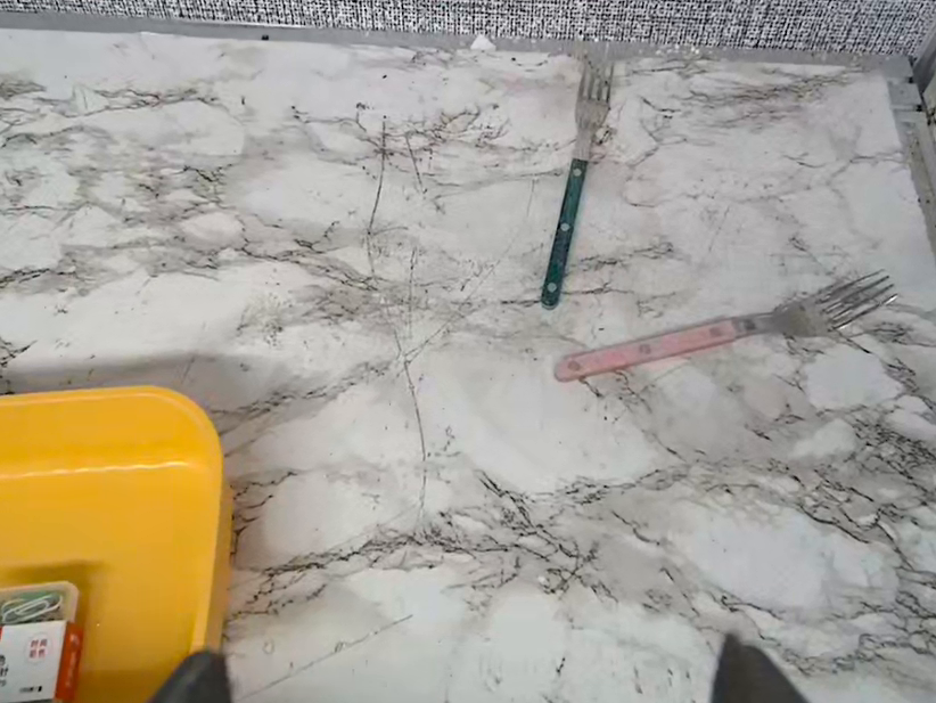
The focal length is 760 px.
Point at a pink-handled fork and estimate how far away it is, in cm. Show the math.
Pixel: (838, 303)
Opposite edges: (563, 381), (894, 292)
Size in pixels = √((894 - 563)² + (381 - 292)²) = 343 px
Actual size ≈ 23.3 cm
Distance = focal length · actual size / size in pixels = 760 · 23.3 / 343 = 51.6 cm
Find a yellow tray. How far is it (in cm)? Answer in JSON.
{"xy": [57, 484], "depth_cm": 44.2}
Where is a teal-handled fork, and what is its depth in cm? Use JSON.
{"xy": [596, 86], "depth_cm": 61.6}
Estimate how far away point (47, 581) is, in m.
0.41
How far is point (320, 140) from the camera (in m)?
0.59
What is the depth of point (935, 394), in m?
0.47
